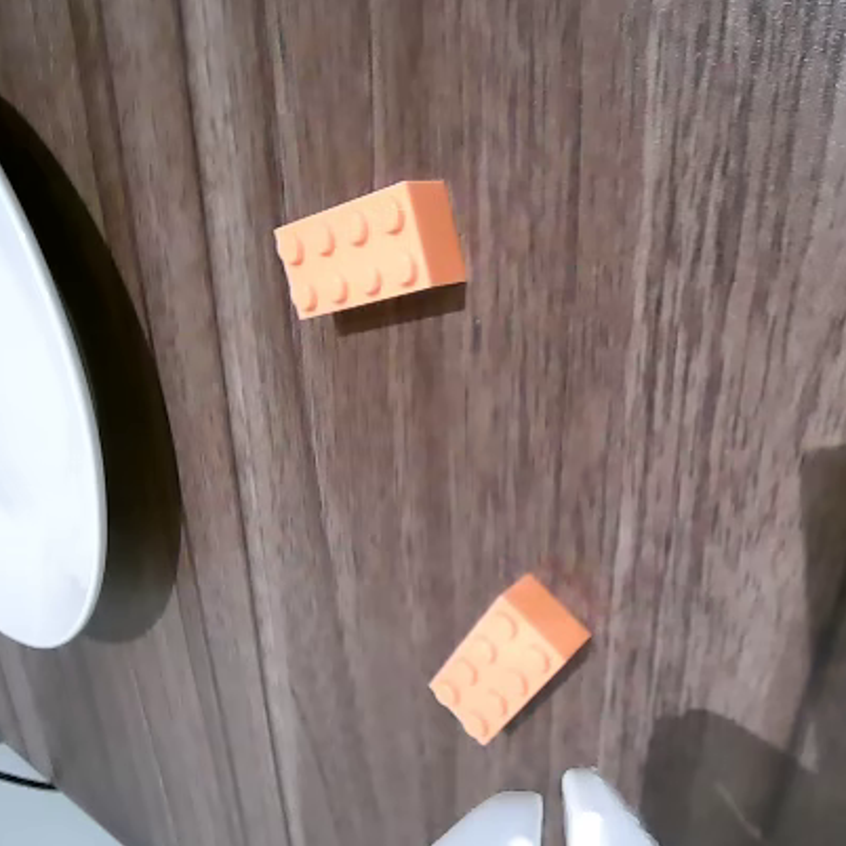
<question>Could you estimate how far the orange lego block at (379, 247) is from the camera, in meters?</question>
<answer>approximately 0.12 m</answer>
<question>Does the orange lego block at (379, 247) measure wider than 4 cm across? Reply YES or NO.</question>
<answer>NO</answer>
